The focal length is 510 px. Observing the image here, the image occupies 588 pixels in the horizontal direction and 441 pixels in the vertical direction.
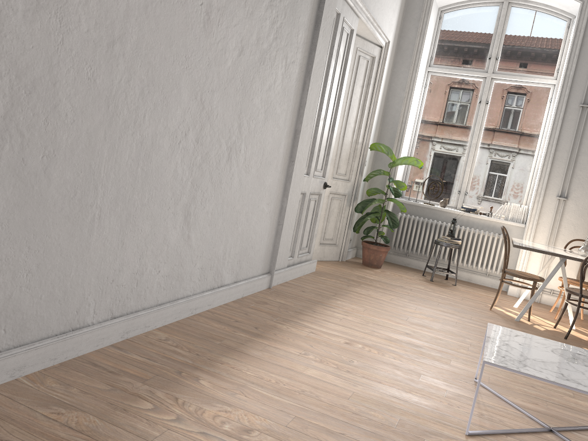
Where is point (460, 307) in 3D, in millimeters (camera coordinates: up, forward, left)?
(-875, 5397, -1768)

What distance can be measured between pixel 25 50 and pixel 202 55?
1.22 meters

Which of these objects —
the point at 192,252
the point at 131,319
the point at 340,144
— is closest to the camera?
the point at 131,319

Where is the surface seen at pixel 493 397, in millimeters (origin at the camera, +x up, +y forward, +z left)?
(-1046, 3083, -1208)

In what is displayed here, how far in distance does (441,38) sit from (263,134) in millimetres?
4584

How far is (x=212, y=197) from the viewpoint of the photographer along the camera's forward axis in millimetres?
3487

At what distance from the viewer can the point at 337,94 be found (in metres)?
5.45

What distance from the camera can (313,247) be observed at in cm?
575

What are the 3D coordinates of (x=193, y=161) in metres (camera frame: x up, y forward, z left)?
(0.40, 3.19, 0.63)

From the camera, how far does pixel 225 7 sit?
314 cm

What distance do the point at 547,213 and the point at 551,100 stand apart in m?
1.59

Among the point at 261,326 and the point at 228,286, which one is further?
the point at 228,286

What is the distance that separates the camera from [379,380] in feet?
9.87

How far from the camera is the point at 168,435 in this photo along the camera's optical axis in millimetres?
2043

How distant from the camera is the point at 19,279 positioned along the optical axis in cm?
219

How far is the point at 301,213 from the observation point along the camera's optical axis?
17.0 feet

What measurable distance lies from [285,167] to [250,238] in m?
0.76

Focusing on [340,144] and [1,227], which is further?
[340,144]

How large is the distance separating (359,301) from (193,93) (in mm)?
2647

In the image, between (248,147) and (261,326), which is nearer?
(261,326)

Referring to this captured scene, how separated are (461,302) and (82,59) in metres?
4.70

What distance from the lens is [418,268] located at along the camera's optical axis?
737cm

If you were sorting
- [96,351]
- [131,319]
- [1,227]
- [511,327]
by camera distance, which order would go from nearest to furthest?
1. [1,227]
2. [96,351]
3. [131,319]
4. [511,327]
